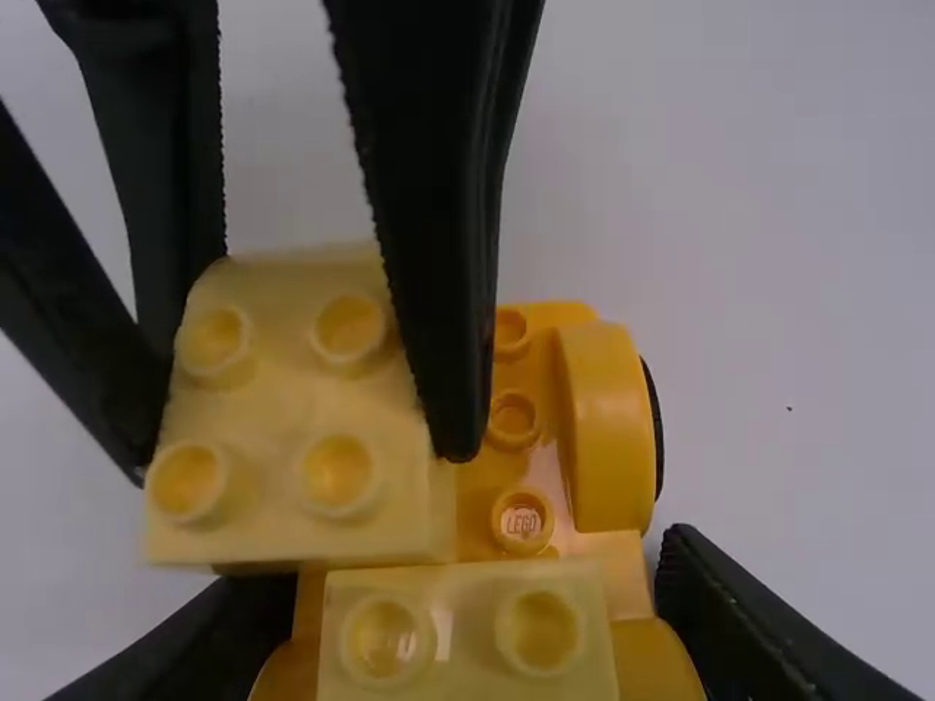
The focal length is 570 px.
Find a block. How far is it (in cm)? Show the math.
Pixel: (491, 631)
Edge pixels: (322, 630), (608, 630)
Size in the image = 608 - 322 = 286 px
Real size ≈ 3.1 cm
Depth = focal length · real size / size in the image = 570 · 3.1 / 286 = 6.2 cm
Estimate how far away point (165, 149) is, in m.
0.074
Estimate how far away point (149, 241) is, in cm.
7.3
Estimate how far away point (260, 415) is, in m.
0.064
